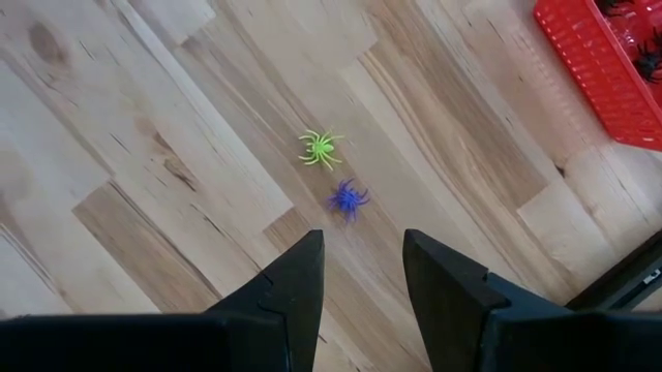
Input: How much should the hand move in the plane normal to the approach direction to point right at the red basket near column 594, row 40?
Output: Shift 156 mm right and 69 mm up.
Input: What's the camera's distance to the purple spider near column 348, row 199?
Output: Estimated at 257 mm.
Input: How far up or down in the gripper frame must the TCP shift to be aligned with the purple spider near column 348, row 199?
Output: The gripper should go 44 mm down.
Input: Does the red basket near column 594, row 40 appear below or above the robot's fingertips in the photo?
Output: In the photo, the red basket near column 594, row 40 is above the robot's fingertips.
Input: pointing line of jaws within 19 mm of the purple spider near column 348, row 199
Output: no
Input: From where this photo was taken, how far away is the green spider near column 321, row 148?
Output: 254 mm, roughly.
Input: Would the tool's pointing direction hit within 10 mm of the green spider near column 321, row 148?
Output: no
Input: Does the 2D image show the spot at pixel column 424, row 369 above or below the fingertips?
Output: The spot at pixel column 424, row 369 appears below the fingertips in the 2D image.
